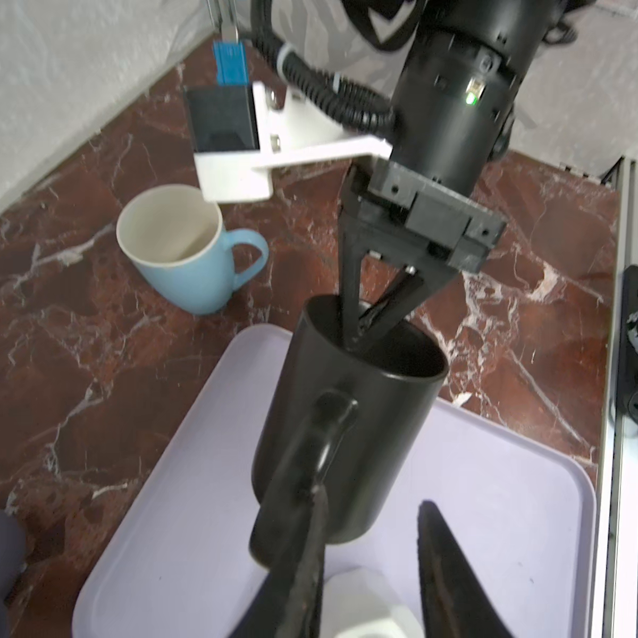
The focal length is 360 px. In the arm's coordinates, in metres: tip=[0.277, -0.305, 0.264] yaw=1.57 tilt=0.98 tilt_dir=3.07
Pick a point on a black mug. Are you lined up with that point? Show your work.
Black mug: at (351, 404)
Spot straight below the gripper: (353, 525)
Gap right in the picture ≈ -0.005 m
Gap up in the picture ≈ 0.041 m
Picture right, in the arm's axes = (cos(yaw), sin(yaw)) = (cos(1.57), sin(1.57)) = (0.001, 1.000)
Picture up, in the arm's axes = (-sin(yaw), cos(yaw)) = (-1.000, 0.001)
Move = gap right * picture right + gap up * picture up = -0.005 * (0.001, 1.000) + 0.041 * (-1.000, 0.001) = (-0.041, -0.005) m
Goal = tip + move = (0.277, -0.305) + (-0.041, -0.005) = (0.236, -0.310) m
Distance to move = sqrt((-0.041)^2 + (-0.005)^2) = 0.041 m
Lined up (within 0.02 m)? 0.041 >= 0.02, so no
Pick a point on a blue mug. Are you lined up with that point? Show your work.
Blue mug: at (177, 242)
Spot straight below the gripper: (353, 525)
Gap right in the picture ≈ -0.175 m
Gap up in the picture ≈ 0.237 m
Picture right, in the arm's axes = (cos(yaw), sin(yaw)) = (cos(1.57), sin(1.57)) = (0.001, 1.000)
Picture up, in the arm's axes = (-sin(yaw), cos(yaw)) = (-1.000, 0.001)
Move = gap right * picture right + gap up * picture up = -0.175 * (0.001, 1.000) + 0.237 * (-1.000, 0.001) = (-0.237, -0.175) m
Goal = tip + move = (0.277, -0.305) + (-0.237, -0.175) = (0.040, -0.480) m
Distance to move = sqrt((-0.237)^2 + (-0.175)^2) = 0.295 m
Lined up (within 0.02 m)? 0.295 >= 0.02, so no
